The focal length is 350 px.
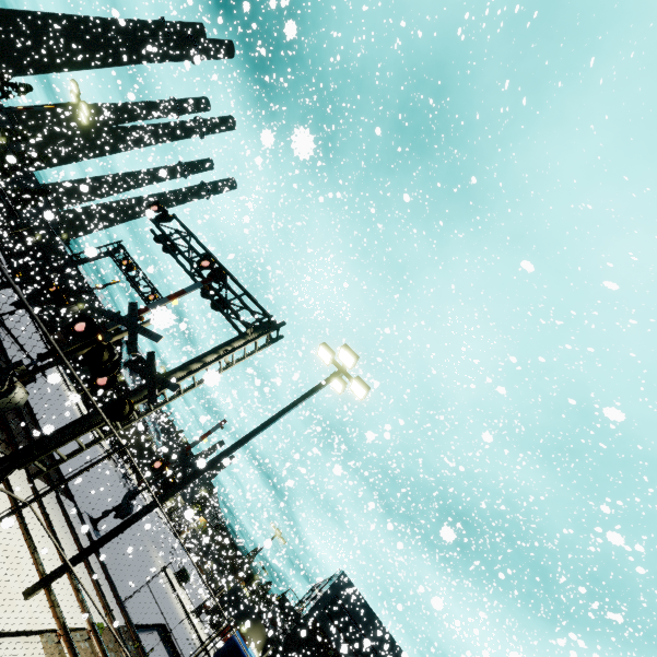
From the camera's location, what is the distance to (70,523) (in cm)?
1281

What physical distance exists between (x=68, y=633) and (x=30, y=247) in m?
67.3

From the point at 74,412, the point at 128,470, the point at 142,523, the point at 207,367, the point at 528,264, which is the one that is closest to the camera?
the point at 528,264

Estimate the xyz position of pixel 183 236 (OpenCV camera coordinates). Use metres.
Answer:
(-6.17, -3.88, 14.58)

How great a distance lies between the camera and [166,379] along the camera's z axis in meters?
10.2

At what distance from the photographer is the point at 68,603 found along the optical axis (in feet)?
30.5

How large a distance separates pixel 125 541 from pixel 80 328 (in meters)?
18.1

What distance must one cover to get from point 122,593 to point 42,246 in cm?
6198

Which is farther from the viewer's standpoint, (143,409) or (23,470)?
(143,409)

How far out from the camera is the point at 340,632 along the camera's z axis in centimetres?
4035

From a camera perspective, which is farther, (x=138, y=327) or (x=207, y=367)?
(x=207, y=367)

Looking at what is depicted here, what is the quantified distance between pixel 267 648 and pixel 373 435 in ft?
180

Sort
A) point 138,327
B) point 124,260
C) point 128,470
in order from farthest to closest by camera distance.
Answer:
point 128,470 → point 124,260 → point 138,327

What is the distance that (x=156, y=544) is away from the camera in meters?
39.0

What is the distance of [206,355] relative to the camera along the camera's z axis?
37.6 feet

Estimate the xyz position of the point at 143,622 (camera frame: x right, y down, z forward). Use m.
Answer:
(-8.11, 12.84, 15.31)

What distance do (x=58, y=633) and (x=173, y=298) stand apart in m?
8.63

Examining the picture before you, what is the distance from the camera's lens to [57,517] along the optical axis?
40.0 ft

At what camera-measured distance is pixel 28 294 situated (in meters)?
50.3

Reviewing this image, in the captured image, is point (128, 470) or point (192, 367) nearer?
point (192, 367)

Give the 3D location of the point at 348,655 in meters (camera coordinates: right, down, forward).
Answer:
(2.06, 36.13, 39.26)

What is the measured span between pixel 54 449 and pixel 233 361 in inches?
206

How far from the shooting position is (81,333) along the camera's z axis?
9516mm
